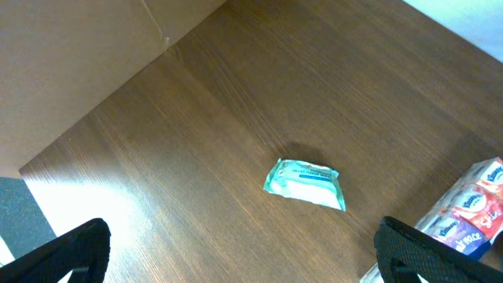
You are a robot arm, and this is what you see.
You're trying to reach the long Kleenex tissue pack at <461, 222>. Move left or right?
right
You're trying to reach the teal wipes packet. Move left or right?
right
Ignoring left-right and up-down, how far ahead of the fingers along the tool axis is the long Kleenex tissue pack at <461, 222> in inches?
7.4in
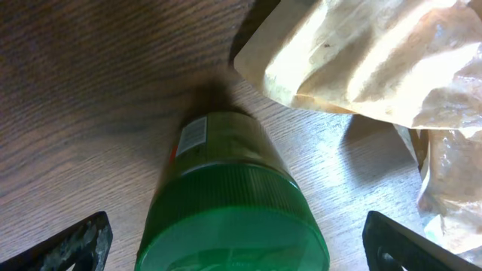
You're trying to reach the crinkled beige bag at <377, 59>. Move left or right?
right
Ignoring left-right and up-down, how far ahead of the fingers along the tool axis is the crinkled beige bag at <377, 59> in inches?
1.5in
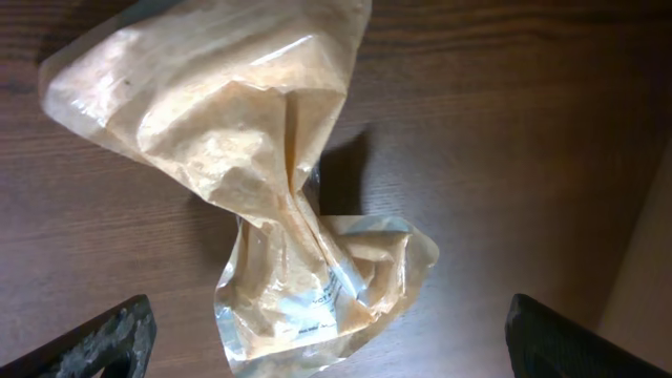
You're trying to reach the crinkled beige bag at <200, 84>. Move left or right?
left
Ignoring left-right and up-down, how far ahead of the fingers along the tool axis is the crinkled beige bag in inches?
2.6in
